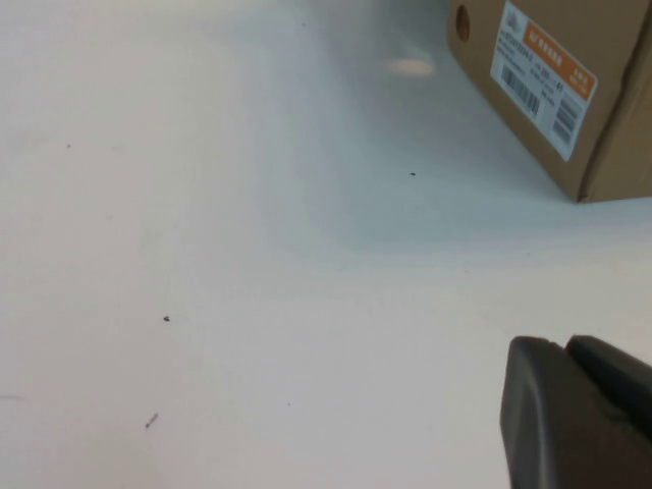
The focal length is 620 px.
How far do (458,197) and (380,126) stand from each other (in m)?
0.083

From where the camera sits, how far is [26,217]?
32.0 cm

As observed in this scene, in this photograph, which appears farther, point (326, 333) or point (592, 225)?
point (592, 225)

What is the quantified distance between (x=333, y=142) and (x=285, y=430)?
0.670 ft

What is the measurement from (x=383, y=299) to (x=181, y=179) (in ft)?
0.458

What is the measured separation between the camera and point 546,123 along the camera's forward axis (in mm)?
353

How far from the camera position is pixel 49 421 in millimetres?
234

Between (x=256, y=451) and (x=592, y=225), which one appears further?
(x=592, y=225)

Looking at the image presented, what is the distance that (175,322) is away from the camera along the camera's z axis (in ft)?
0.891

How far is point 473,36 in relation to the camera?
43.9 centimetres

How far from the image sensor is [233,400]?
0.243 m

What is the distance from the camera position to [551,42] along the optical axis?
33.4cm

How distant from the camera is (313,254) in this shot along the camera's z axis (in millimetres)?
307

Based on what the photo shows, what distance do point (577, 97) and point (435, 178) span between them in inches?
3.31

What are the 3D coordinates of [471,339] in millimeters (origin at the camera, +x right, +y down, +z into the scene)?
(65, 35, 270)

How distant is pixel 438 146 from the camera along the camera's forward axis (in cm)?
38.4

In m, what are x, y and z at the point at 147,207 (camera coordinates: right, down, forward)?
(-0.093, -0.027, 0.329)

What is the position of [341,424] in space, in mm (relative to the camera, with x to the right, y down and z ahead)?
(7, 63, 237)

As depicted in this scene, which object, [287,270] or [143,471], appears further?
[287,270]

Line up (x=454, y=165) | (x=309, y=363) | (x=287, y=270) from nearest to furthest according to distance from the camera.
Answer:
(x=309, y=363) < (x=287, y=270) < (x=454, y=165)

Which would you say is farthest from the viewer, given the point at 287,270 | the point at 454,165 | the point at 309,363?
the point at 454,165

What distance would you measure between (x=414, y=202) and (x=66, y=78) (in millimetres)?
261

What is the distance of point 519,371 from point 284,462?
144 mm
